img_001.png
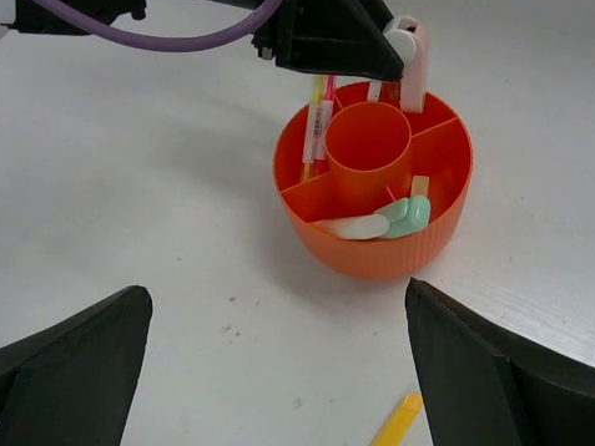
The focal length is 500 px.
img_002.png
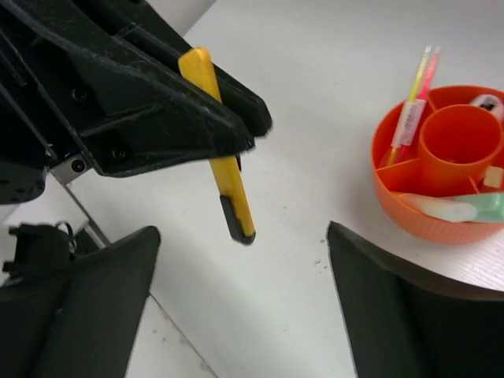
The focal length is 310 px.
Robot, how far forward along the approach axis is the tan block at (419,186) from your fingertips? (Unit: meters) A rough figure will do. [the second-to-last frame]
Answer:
0.19 meters more.
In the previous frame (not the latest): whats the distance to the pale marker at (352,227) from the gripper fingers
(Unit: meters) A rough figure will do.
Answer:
That's about 0.18 meters.
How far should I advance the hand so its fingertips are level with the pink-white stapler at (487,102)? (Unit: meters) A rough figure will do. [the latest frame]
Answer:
Estimated 0.17 meters.
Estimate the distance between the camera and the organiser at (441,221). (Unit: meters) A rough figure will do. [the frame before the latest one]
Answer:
About 0.34 meters from the camera.
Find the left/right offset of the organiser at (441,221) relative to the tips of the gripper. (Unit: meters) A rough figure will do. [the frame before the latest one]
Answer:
About 0.11 meters right, I think.
